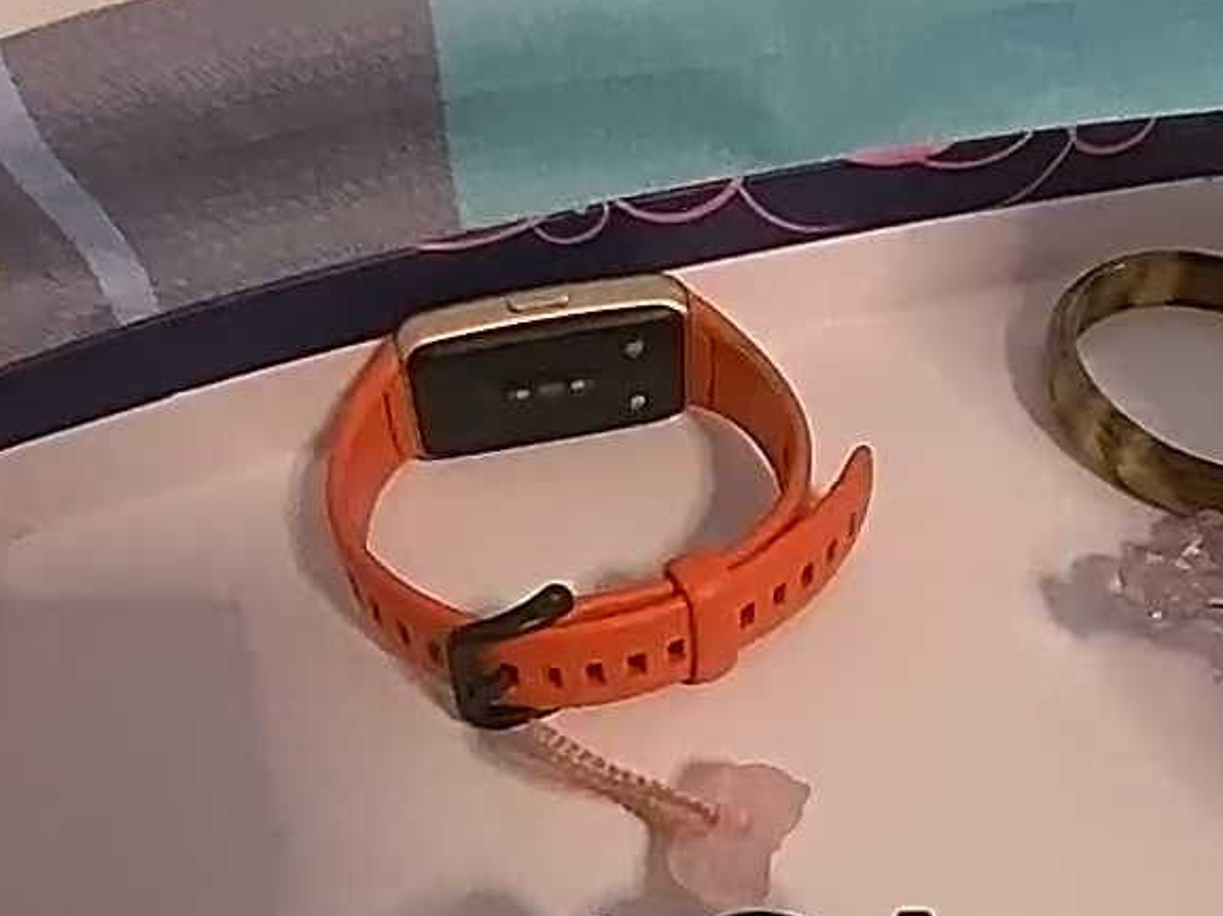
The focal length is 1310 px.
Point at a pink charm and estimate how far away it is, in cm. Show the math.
Pixel: (719, 864)
Edge pixels: (695, 900), (754, 764)
Apparent span = sqrt((754 - 695)**2 + (900 - 764)**2) = 148 px
True span ~ 1.8 cm
Distance = focal length * true span / apparent span = 1310 * 1.8 / 148 = 15.9 cm
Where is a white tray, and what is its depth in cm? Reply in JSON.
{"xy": [236, 891], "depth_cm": 14.6}
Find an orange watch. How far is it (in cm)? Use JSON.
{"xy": [590, 355], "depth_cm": 18.3}
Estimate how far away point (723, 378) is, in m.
0.188
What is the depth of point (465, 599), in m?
0.175
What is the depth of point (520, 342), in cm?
17.9
